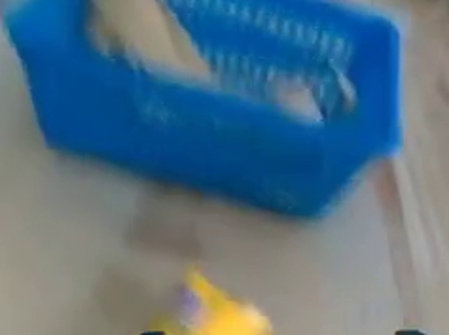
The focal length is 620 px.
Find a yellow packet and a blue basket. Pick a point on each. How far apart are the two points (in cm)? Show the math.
Yellow packet: pixel (215, 330), depth ≈ 19.4 cm
Blue basket: pixel (211, 141), depth ≈ 24.0 cm
Gap across the image ≈ 6.8 cm
Depth gap = 24.0 - 19.4 = 4.6 cm
Straight-line distance = √(gap across the image² + depth gap²) = √(6.8² + 4.6²) = 8.2 cm
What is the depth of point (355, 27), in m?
0.302
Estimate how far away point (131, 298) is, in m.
0.223
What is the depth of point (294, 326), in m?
0.232
